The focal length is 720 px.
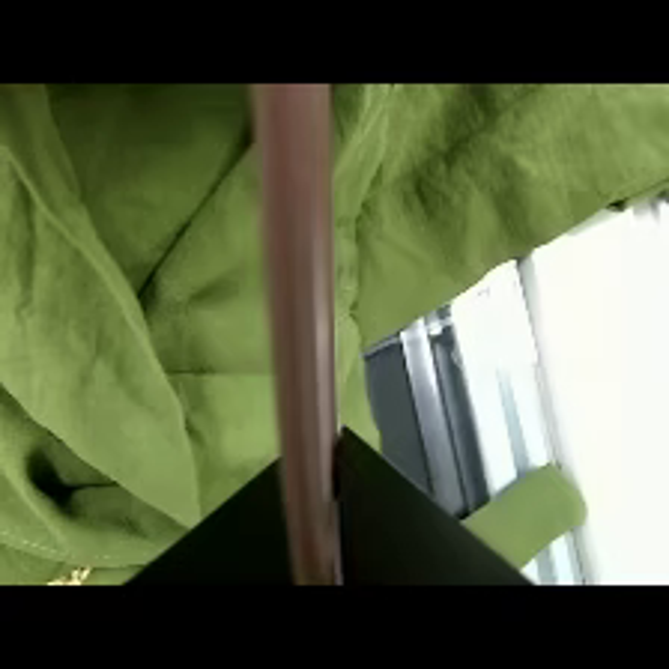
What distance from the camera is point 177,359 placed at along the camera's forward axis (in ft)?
0.744

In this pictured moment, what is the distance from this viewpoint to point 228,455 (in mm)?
219

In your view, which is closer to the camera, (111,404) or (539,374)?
(111,404)

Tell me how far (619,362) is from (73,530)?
25.9 centimetres

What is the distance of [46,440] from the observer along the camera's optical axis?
20.9 centimetres

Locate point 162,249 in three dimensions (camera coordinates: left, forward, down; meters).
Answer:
(0.047, 0.228, -0.031)

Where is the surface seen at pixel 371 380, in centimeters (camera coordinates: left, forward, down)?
(-2.6, 31.8, 1.5)

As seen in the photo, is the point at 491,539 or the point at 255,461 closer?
the point at 255,461

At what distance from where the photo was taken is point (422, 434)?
1.050 ft

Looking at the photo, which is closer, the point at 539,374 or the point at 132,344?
the point at 132,344

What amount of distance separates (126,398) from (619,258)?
0.261 m

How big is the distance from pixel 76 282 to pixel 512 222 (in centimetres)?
21.1

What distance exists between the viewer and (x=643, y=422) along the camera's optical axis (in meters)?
0.342

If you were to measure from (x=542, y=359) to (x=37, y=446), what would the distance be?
22.8cm

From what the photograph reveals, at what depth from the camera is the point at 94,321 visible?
0.631ft

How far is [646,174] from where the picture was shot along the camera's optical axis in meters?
0.319

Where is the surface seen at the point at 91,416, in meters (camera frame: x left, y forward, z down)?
(0.058, 0.189, 0.019)

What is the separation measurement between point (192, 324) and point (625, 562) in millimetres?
234

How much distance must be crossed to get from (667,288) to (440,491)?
0.508ft

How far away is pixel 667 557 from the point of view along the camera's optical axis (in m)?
0.335

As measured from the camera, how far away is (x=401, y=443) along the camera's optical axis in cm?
31.7
